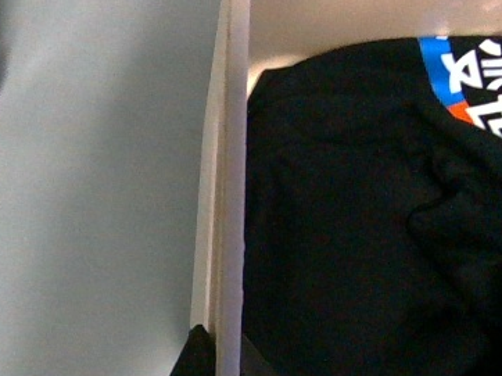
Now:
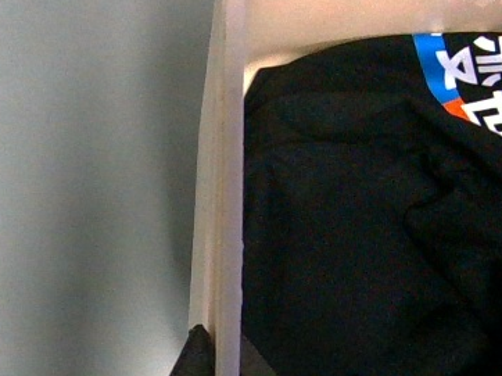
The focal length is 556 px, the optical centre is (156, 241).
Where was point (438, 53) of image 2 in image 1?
[444, 56]
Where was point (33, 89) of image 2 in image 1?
[35, 91]
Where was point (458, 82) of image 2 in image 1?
[463, 86]
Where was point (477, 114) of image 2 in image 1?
[482, 118]
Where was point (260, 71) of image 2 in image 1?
[264, 72]
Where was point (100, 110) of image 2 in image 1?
[101, 112]
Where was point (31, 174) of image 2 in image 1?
[32, 175]
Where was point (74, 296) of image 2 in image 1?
[73, 297]
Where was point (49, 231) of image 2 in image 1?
[49, 232]
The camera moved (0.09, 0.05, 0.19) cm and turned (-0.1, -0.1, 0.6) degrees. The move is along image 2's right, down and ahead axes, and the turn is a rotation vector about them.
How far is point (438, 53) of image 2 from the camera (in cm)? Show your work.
In image 1: (444, 56)
Lens distortion: small
With the camera's turn undone = (444, 56) rotated by (0.1, 0.1, -0.6) degrees = (443, 52)
Disparity in x = 443 - 438 = 5 px, too small to triangulate
Depth by eye: about 27.9 cm
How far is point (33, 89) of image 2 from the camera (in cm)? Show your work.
In image 1: (35, 91)
Lens distortion: small
With the camera's turn undone = (35, 91) rotated by (0.1, 0.1, -0.6) degrees = (34, 91)
Disparity in y = 91 - 89 = 2 px, too small to triangulate
Depth by eye: about 39.1 cm
